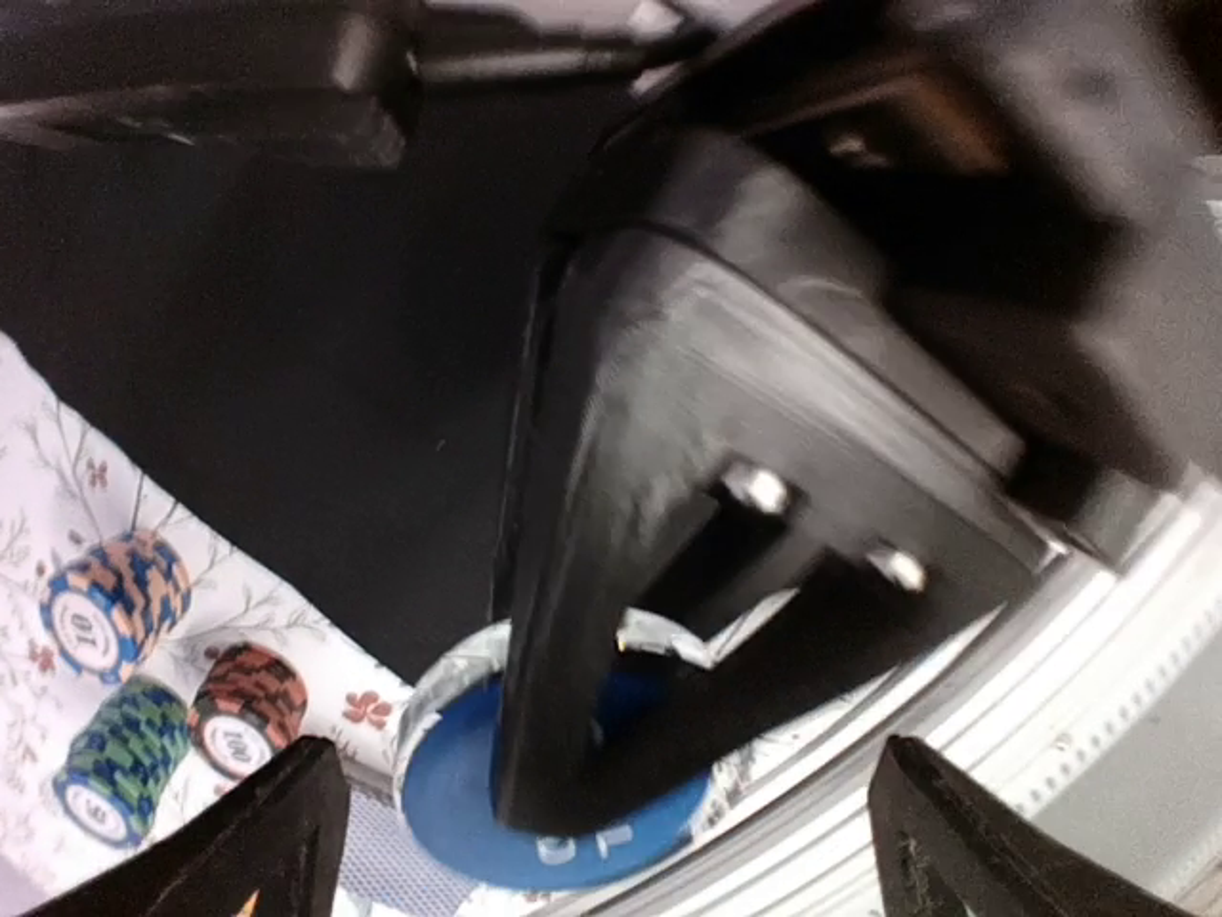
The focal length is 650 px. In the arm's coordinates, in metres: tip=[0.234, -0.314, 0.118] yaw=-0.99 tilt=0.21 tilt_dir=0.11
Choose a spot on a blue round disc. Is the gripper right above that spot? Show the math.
Blue round disc: at (447, 788)
Where the gripper would land: (608, 779)
Error right in the picture ≈ -0.023 m
Error up in the picture ≈ 0.007 m
Picture right, in the arm's axes = (cos(yaw), sin(yaw)) = (cos(-0.99), sin(-0.99)) = (0.549, -0.836)
Picture up, in the arm's axes = (-sin(yaw), cos(yaw)) = (0.836, 0.549)
Move = error right × picture right + error up × picture up = -0.023 × (0.549, -0.836) + 0.007 × (0.836, 0.549) = (-0.007, 0.023) m
Target = tip + move = (0.234, -0.314) + (-0.007, 0.023) = (0.227, -0.291) m
Distance to move = √((-0.007)² + 0.023²) = 0.024 m
Lined up (within 0.02 m)? 0.024 ≥ 0.02, so no
